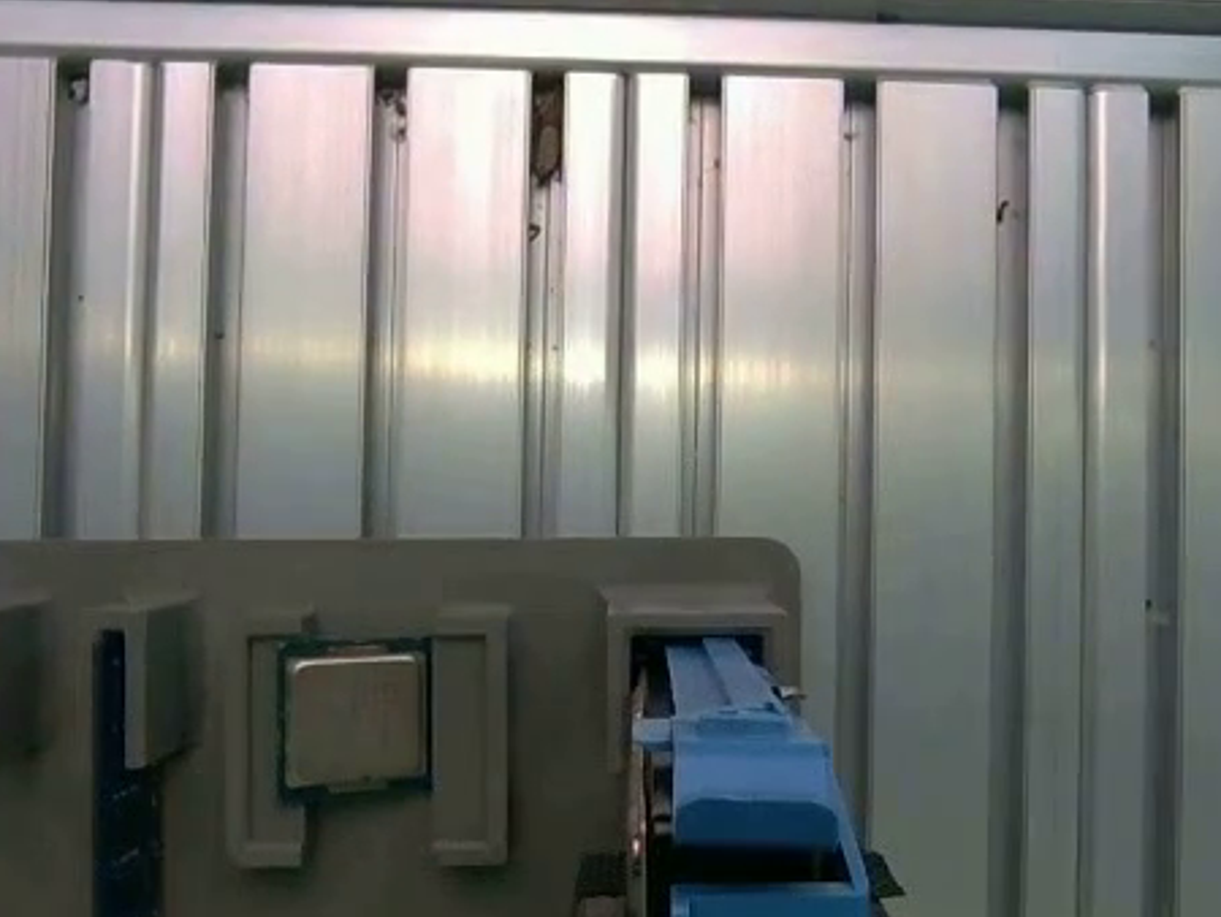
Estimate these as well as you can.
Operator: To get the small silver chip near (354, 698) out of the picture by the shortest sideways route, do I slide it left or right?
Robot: left
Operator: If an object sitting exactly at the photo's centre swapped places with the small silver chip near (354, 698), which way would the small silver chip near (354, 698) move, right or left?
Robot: right
